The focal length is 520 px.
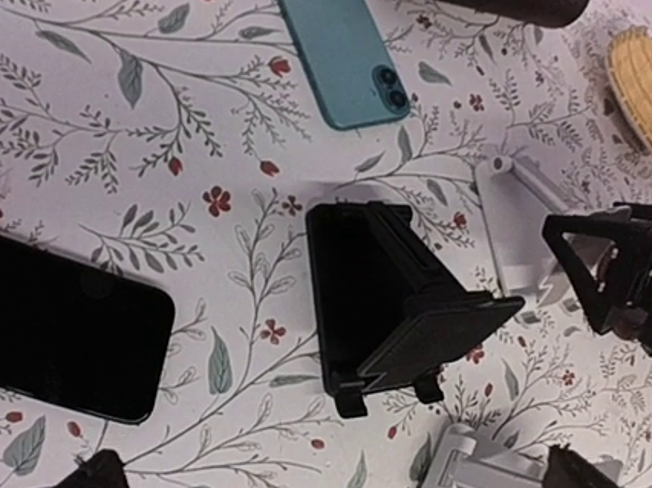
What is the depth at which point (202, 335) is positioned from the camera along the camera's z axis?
268mm

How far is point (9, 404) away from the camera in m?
0.216

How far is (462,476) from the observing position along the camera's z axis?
0.282m

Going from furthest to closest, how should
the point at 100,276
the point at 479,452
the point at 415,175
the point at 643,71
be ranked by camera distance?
the point at 643,71 → the point at 415,175 → the point at 479,452 → the point at 100,276

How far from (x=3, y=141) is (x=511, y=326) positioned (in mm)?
353

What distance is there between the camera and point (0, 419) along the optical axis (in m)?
0.212

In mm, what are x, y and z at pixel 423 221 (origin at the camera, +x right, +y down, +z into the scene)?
(66, -15, 350)

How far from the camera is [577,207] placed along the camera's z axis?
1.414 feet

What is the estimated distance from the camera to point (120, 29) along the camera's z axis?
0.285 m

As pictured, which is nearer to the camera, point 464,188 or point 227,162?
point 227,162

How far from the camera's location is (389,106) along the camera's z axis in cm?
35.0

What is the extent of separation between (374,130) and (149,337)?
0.659 ft

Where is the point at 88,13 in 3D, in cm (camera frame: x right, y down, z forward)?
(-14.8, -14.1, 27.8)

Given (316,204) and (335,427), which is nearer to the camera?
(335,427)

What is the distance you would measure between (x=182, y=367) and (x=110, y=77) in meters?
0.170

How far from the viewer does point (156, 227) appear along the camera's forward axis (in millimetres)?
271

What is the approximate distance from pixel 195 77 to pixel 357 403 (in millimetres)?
213

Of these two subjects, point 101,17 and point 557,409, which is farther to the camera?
point 557,409

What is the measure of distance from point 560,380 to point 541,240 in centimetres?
11.4

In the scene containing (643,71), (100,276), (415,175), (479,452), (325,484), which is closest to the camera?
(100,276)

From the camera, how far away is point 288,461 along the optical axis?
27.1 cm

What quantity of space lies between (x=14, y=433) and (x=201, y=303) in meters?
0.121

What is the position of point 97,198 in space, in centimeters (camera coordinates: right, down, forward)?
(-12.2, -2.4, 26.0)
